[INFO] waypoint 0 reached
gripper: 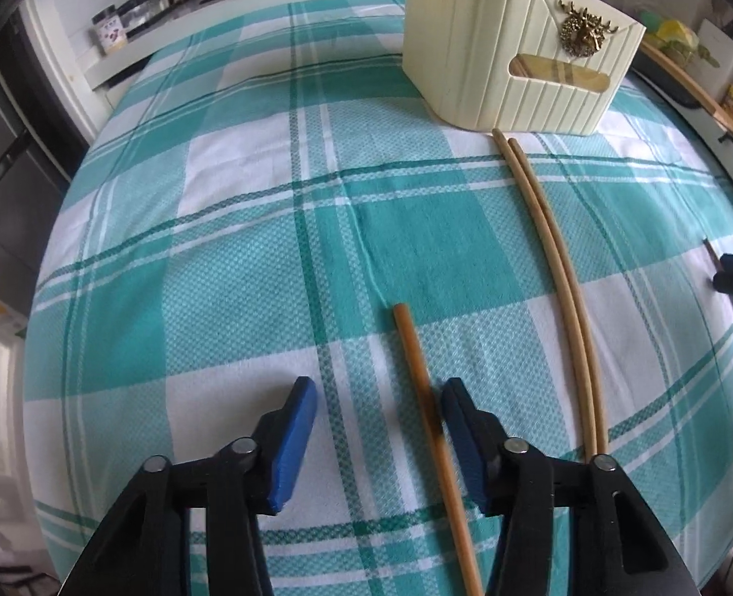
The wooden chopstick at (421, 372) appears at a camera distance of 122 millimetres.
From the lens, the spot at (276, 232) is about 154 millimetres away.
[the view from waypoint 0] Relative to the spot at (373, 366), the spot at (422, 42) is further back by 44 millimetres.
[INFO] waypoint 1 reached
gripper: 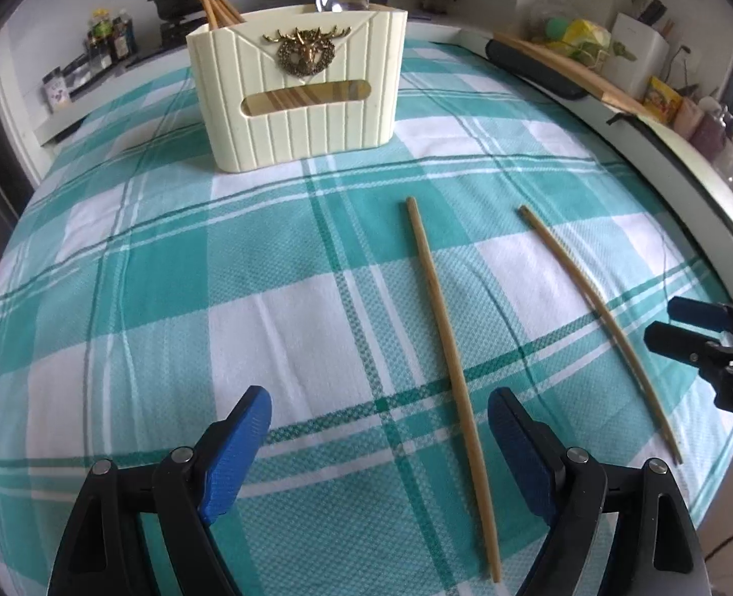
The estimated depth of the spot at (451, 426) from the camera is 135 millimetres.
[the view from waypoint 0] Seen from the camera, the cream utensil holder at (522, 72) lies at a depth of 141 millimetres.
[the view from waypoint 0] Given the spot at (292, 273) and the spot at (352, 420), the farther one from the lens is the spot at (292, 273).
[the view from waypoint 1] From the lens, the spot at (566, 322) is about 167 millimetres away.
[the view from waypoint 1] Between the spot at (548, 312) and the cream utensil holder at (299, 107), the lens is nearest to the spot at (548, 312).
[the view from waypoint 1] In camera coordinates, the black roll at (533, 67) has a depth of 386 millimetres.
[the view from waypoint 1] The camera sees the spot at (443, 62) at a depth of 444 millimetres.
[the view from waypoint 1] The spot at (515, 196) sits 230 millimetres from the camera.
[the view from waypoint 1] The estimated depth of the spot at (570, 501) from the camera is 49 millimetres.
